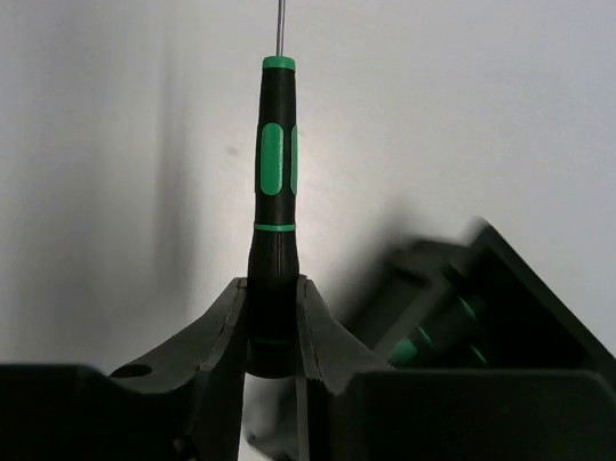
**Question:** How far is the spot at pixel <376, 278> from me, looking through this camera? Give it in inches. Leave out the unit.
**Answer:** 12.1

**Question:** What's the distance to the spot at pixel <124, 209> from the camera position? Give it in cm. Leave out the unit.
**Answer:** 26.7

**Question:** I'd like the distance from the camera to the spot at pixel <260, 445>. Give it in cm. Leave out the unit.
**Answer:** 25.7

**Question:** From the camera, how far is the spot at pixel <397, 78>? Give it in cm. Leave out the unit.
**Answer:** 31.0

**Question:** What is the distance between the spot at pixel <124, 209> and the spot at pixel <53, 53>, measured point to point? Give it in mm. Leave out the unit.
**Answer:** 98

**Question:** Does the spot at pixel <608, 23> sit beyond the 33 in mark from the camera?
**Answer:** no

